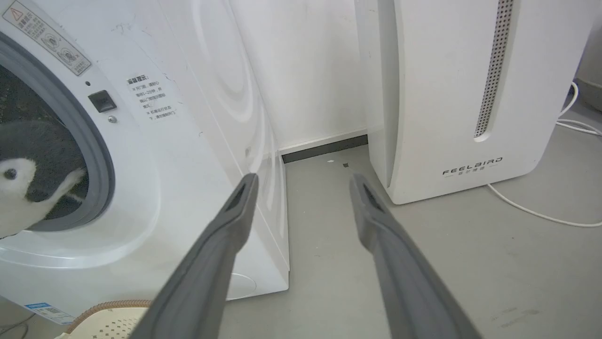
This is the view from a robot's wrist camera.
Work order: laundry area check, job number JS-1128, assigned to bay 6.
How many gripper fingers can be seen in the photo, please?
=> Two gripper fingers
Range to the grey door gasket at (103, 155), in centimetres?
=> 29.5
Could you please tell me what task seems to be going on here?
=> Possibly doing the laundry
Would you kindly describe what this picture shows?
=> Two dark gripper fingers point towards a grey floor between a white front-loading machine with a plush-looking black and white item at its round door and a tall white appliance, with part of a light-coloured basket at the bottom left.
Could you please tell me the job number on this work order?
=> The job number is JS-1128.
